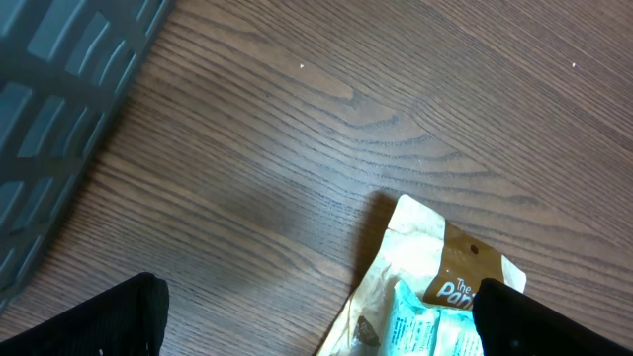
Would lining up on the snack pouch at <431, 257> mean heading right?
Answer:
yes
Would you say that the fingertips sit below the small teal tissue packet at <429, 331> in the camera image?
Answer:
no
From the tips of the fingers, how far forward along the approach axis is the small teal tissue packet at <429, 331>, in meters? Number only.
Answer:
0.065
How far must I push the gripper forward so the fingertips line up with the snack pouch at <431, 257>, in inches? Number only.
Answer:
4.0
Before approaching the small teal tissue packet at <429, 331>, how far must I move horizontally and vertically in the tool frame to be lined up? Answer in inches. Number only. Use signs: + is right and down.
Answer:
+2.8, +3.9
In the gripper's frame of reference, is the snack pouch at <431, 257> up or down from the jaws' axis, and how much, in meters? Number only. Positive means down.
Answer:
+0.072
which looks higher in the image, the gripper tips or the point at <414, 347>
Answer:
the gripper tips
